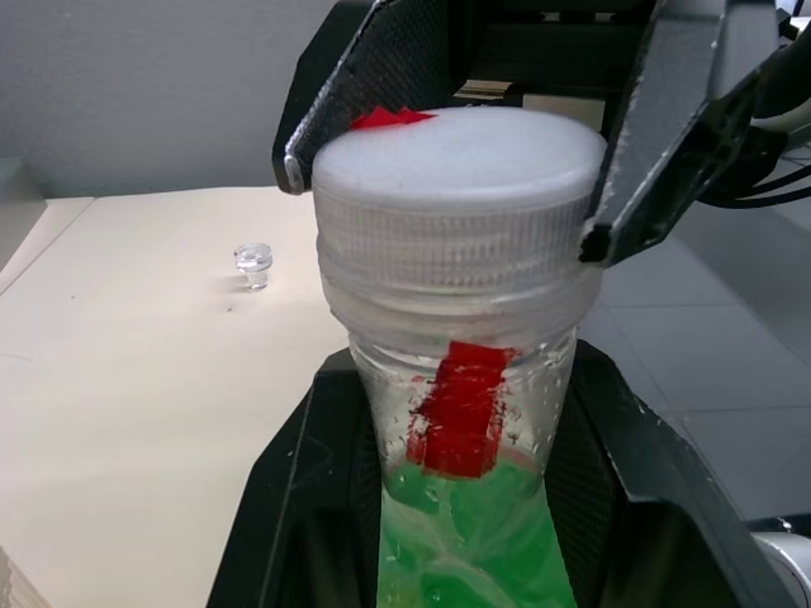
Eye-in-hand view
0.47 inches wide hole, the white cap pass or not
No

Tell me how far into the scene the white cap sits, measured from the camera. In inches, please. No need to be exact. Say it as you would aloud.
Two inches

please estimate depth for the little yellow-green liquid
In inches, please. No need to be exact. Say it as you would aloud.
Three inches

